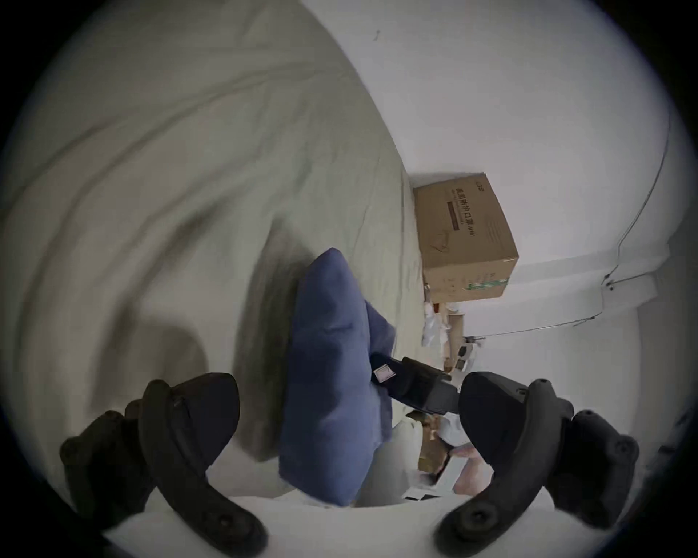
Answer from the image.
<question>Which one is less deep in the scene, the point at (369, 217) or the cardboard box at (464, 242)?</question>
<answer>The point at (369, 217).</answer>
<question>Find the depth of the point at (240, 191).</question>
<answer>~13.1 cm.</answer>
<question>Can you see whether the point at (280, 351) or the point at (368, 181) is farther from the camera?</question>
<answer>The point at (368, 181).</answer>
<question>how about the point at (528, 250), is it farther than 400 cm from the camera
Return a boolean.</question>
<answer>False</answer>
